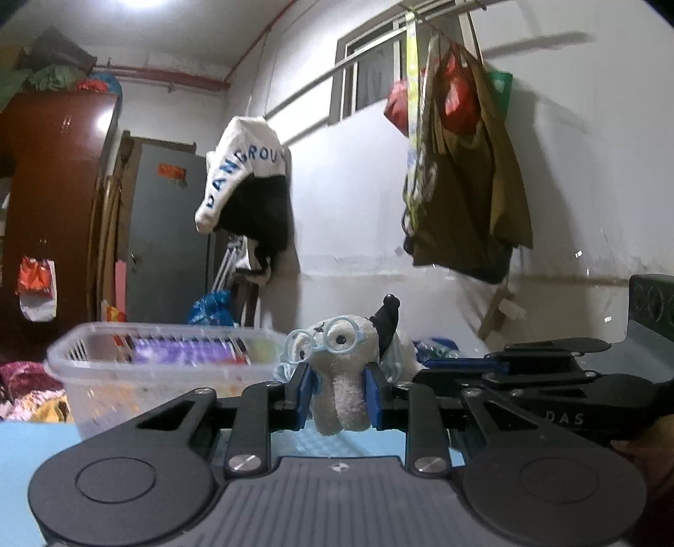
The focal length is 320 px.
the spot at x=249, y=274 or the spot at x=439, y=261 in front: spot at x=439, y=261
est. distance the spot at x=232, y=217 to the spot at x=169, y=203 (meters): 1.5
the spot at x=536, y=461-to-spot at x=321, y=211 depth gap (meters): 1.2
